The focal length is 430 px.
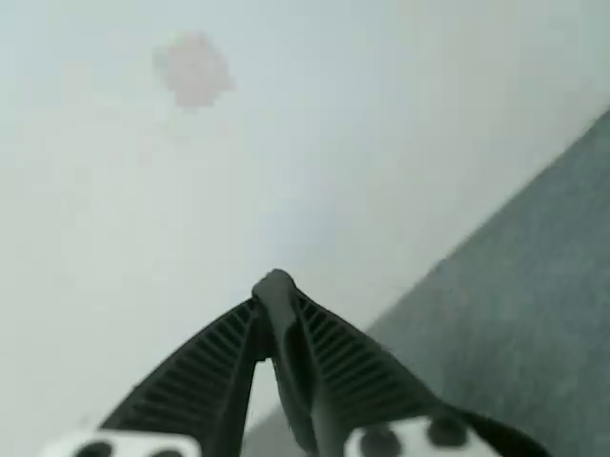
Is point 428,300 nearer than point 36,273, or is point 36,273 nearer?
point 36,273

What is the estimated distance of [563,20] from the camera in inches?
21.61

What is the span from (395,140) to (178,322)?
0.33 metres

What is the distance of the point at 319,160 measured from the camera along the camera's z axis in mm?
491

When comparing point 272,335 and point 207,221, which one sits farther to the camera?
point 207,221

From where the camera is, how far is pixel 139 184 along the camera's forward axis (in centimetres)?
42.5

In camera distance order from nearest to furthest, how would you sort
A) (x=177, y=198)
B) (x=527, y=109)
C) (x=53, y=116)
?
(x=53, y=116), (x=177, y=198), (x=527, y=109)

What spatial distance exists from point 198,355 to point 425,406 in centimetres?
5.1

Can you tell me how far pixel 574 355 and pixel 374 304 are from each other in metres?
0.24

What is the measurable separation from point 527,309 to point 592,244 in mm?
112

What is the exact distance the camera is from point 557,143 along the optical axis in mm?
615

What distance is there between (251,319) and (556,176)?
0.61 metres

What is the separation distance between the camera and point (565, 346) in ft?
1.34

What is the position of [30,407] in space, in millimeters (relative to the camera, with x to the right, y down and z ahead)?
(-287, 186, 450)

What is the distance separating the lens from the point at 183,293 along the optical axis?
0.48 meters

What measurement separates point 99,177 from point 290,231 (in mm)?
208

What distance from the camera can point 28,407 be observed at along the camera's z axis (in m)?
0.45

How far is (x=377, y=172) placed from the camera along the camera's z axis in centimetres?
52.2

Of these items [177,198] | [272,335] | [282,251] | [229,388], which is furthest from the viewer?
[282,251]

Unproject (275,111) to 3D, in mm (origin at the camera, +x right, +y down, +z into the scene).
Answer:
(-29, -124, 453)

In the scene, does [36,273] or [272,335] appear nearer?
[272,335]

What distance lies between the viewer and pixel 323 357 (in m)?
0.10

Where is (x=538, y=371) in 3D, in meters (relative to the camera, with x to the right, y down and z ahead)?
(0.219, 0.133, 0.403)
